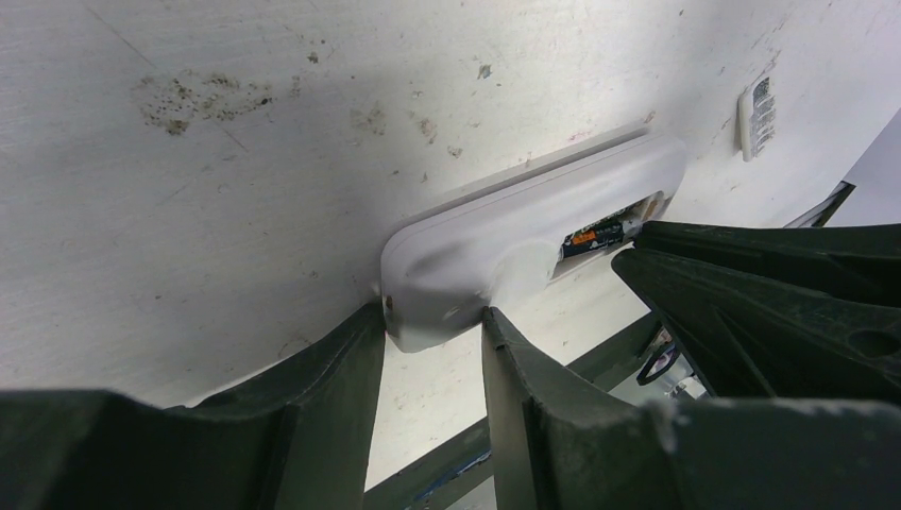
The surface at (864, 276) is 3.4 inches above the table.
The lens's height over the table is 3.4 inches.
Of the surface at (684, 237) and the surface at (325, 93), the surface at (684, 237) is higher.
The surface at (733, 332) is 2.9 inches above the table.
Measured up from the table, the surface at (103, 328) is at 0.0 inches.
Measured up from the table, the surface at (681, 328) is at 2.3 inches.
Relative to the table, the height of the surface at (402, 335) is 0.6 inches.
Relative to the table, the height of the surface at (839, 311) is 3.5 inches.
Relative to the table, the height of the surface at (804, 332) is 3.4 inches.
